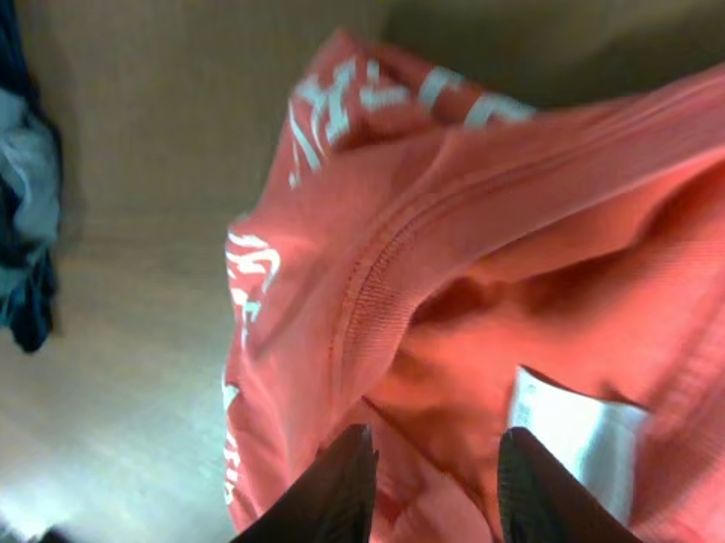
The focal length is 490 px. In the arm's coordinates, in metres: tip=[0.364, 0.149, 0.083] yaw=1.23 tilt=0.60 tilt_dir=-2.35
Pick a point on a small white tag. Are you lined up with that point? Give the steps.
Small white tag: pixel (585, 427)
Spot straight below the gripper: (533, 363)
Gap right in the image ≈ 0.016 m
Gap up in the image ≈ -0.016 m
Image right, in the arm's axes = (cos(yaw), sin(yaw)) = (cos(1.23), sin(1.23)) = (0.334, 0.942)
Image up, in the arm's axes = (-sin(yaw), cos(yaw)) = (-0.942, 0.334)
Move = gap right · image right + gap up · image up = 0.016 · (0.334, 0.942) + (-0.016) · (-0.942, 0.334) = (0.020, 0.010) m
New position = tip + move = (0.364, 0.149) + (0.020, 0.010) = (0.384, 0.159) m
Length of the move = √(0.020² + 0.010²) = 0.022 m
Lined up (within 0.02 m)? 0.022 ≥ 0.02, so no
